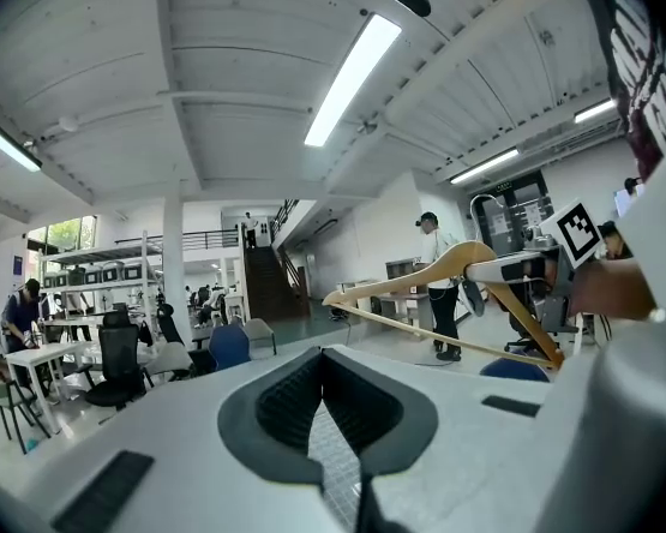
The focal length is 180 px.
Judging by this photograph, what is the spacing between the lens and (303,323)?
3.716m

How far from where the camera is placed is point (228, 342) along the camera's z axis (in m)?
1.671

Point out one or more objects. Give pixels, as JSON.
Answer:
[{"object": "hanger", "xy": [435, 275]}]

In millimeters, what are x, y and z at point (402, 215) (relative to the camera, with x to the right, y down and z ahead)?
(1257, -908, 3102)

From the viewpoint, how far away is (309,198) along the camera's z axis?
9.618 feet

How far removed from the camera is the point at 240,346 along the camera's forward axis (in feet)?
5.656

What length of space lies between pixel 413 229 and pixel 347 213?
1.949 meters

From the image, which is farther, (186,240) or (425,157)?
(186,240)

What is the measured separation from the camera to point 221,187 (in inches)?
88.96

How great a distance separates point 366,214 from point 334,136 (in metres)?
2.198

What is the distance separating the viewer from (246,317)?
12.838ft

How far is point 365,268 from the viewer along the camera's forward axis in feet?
13.711

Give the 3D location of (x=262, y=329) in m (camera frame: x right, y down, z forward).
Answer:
(-0.895, 0.816, 2.144)

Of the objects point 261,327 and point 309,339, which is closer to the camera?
point 261,327

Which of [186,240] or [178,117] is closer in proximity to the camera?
[178,117]

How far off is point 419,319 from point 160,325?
3.362 m

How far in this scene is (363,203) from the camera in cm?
395.7

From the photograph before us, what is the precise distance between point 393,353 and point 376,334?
79.2 cm
